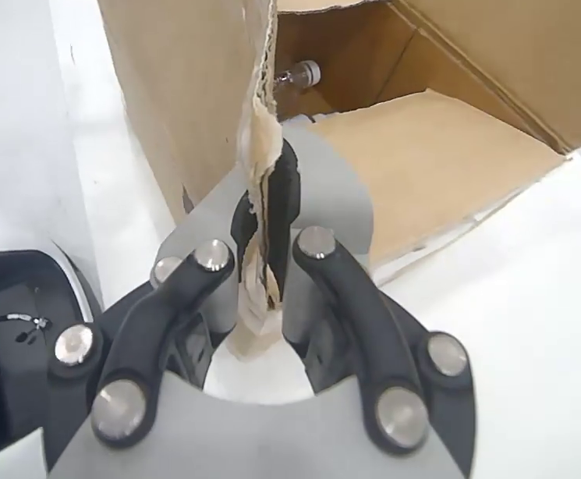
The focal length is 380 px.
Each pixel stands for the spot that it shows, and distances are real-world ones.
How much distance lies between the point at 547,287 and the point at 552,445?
0.471 feet

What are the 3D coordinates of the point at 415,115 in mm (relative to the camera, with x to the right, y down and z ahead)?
(94, -92, 276)

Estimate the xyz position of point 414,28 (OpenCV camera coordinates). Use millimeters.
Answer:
(107, -178, 297)

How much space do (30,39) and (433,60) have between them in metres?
1.395

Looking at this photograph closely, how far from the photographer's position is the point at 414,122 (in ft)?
0.882

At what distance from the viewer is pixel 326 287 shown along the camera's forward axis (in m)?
0.081

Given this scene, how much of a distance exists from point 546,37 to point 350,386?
28.3 cm

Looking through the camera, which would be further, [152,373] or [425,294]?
[425,294]

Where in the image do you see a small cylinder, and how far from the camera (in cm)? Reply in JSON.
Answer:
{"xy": [306, 72], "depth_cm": 39.4}

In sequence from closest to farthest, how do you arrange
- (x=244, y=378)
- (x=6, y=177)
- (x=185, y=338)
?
(x=185, y=338), (x=244, y=378), (x=6, y=177)

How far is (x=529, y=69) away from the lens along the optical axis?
24.7 centimetres

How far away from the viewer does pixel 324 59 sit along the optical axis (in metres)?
0.404

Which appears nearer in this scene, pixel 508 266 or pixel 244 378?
pixel 244 378

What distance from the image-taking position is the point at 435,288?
0.392 meters

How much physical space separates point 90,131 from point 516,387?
496 mm

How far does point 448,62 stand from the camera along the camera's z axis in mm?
286

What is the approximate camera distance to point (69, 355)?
0.069 m

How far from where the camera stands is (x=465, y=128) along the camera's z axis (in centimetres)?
26.6
